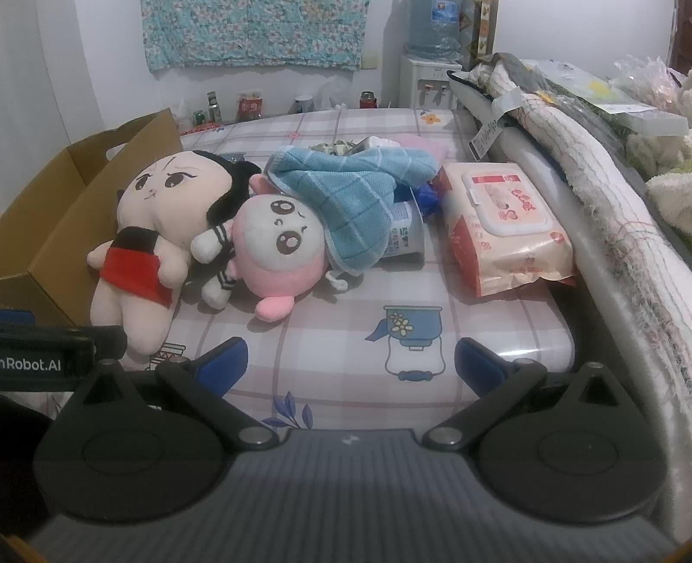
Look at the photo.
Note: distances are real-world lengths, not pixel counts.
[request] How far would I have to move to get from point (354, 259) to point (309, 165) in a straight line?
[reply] My estimate is 0.087 meters.
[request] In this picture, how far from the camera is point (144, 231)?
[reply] Roughly 0.235 meters from the viewpoint.
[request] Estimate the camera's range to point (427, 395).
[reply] Its depth is about 0.228 meters.
